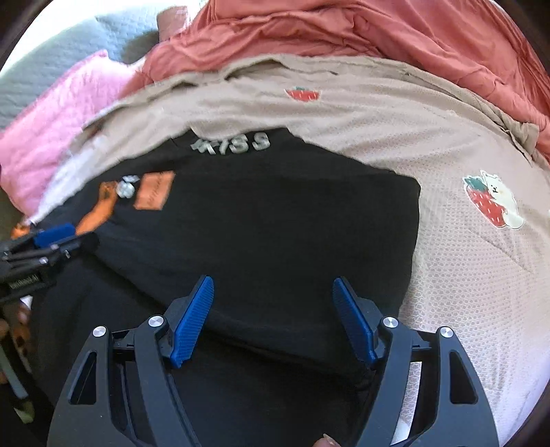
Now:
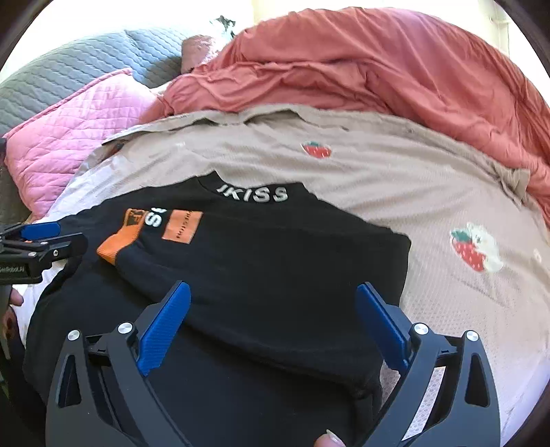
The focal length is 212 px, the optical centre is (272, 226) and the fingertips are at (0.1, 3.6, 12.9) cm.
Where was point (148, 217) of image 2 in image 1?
[121, 188]
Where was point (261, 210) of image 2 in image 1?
[239, 161]
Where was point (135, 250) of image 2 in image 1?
[109, 227]
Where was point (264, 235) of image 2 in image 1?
[242, 187]
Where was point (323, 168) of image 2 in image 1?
[311, 111]
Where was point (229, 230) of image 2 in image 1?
[202, 187]
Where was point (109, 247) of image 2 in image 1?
[85, 228]
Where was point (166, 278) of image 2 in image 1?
[139, 252]
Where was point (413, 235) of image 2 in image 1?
[421, 179]
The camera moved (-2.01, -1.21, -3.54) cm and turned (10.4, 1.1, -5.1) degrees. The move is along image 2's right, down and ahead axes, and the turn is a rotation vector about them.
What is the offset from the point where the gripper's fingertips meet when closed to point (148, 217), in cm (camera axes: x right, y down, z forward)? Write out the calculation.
In image 1: (121, 188)
Lens distortion: too large to triangulate
Depth ≈ 23.8 cm
Right of the camera ≈ -16.0 cm
Down from the camera ≈ -1.1 cm
From the fingertips = (right, down, depth) − fingertips = (-16.0, -1.1, 23.8) − (0.1, 3.6, 12.9) = (-16.1, -4.7, 10.9) cm
Between the fingers? no
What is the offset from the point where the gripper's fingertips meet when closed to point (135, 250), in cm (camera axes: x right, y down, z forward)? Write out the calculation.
In image 1: (109, 227)
Lens distortion: too large to triangulate
Depth ≈ 20.3 cm
Right of the camera ≈ -15.6 cm
Down from the camera ≈ 2.8 cm
From the fingertips = (right, down, depth) − fingertips = (-15.6, 2.8, 20.3) − (0.1, 3.6, 12.9) = (-15.7, -0.8, 7.4) cm
Between the fingers? no
